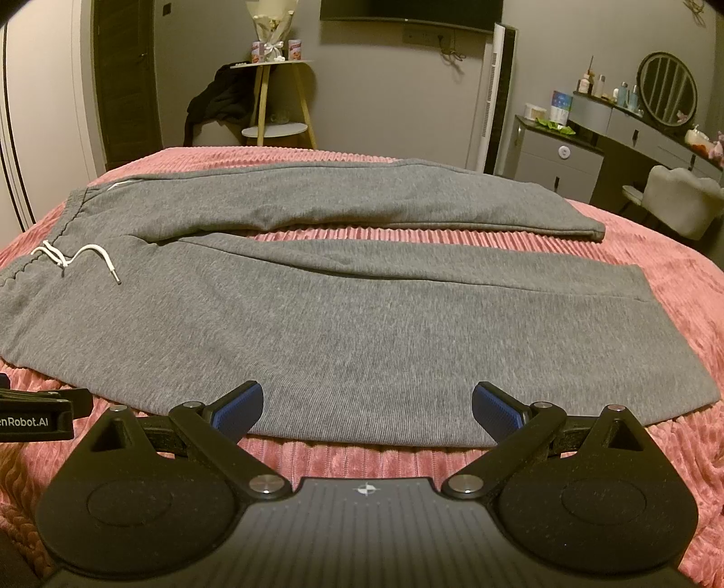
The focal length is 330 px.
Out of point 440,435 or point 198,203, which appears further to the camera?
point 198,203

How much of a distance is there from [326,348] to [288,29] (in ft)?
6.397

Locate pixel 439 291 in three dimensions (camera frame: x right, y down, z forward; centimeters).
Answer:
(5.9, -1.1, 26.4)

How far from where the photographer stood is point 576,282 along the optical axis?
304 mm

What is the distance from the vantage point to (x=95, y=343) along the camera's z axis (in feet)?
0.696

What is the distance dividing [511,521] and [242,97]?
7.188 feet

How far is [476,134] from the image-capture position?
5.495 ft

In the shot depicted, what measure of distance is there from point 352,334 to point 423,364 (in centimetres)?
5.3

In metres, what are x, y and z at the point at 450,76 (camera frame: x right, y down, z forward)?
(0.477, -1.278, 1.538)

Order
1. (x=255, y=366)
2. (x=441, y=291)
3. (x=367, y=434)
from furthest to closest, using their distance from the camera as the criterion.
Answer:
(x=441, y=291) → (x=255, y=366) → (x=367, y=434)

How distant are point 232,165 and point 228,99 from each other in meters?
1.464

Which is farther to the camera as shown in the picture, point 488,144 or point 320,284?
point 488,144

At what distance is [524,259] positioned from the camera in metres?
0.324

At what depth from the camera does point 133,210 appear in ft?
1.258

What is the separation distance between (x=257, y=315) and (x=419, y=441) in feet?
0.489

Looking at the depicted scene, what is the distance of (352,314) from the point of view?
24.7 cm

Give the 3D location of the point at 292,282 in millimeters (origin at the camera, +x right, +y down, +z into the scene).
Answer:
(-61, -19, 278)

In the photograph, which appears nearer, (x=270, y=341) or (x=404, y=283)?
(x=270, y=341)

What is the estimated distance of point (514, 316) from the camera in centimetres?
24.5

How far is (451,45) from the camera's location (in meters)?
1.415

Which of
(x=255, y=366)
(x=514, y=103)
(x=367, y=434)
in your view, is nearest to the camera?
(x=367, y=434)

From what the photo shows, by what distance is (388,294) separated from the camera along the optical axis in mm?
263

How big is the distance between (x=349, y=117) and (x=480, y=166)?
2.805 ft
